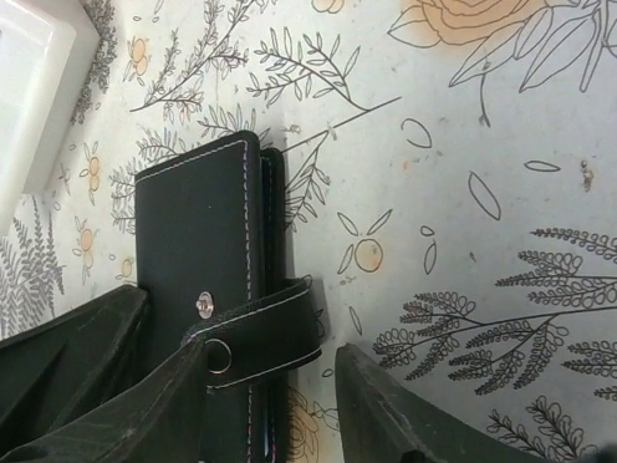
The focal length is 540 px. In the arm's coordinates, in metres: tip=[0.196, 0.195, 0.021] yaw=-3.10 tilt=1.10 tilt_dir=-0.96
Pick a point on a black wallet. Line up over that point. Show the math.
Black wallet: at (208, 198)
Spot straight below the gripper: (281, 355)
Offset right in the picture ≈ -0.033 m
Offset up in the picture ≈ 0.047 m
Picture right, in the arm's axes = (cos(yaw), sin(yaw)) = (cos(-3.10), sin(-3.10)) = (-0.999, -0.042)
Picture up, in the arm's axes = (-sin(yaw), cos(yaw)) = (0.042, -0.999)
Move = offset right × picture right + offset up × picture up = -0.033 × (-0.999, -0.042) + 0.047 × (0.042, -0.999) = (0.035, -0.046) m
Target = tip + move = (0.196, 0.195) + (0.035, -0.046) = (0.231, 0.149) m
Length of the move = √(0.035² + (-0.046)²) = 0.058 m
Lined up to begin with (within 0.02 m)? 0.058 ≥ 0.02, so no
